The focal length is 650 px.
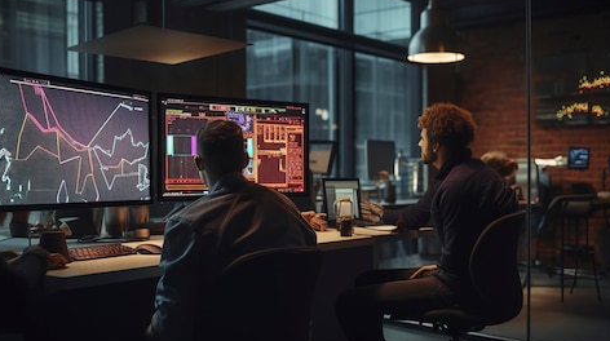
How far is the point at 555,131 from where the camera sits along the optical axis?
5269 mm

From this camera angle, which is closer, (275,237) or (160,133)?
(275,237)

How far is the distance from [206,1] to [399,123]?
266cm

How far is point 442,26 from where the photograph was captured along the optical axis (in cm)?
500

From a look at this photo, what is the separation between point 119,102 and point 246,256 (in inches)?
43.7

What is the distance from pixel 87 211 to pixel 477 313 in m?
1.52

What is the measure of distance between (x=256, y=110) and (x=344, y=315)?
0.93m

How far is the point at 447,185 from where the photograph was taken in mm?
2541

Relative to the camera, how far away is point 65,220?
2.38 m

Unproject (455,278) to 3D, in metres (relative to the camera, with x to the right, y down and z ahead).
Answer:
(0.57, 0.41, 2.51)

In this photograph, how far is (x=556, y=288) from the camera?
5.14 metres

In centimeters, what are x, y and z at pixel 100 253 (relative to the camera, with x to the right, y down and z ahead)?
(-63, 26, 200)

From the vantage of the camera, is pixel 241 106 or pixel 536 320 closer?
pixel 241 106

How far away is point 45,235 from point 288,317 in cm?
80

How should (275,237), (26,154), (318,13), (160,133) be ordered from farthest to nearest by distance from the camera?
1. (318,13)
2. (160,133)
3. (26,154)
4. (275,237)

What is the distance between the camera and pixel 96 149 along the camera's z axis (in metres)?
2.21

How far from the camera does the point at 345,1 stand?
6.81 metres

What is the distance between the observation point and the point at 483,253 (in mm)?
2425

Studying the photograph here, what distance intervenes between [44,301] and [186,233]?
89 cm

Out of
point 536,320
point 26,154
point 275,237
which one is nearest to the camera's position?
point 275,237

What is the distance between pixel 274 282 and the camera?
1465mm

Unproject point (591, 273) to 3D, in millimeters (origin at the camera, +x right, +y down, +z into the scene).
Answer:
(2273, 817, 5272)
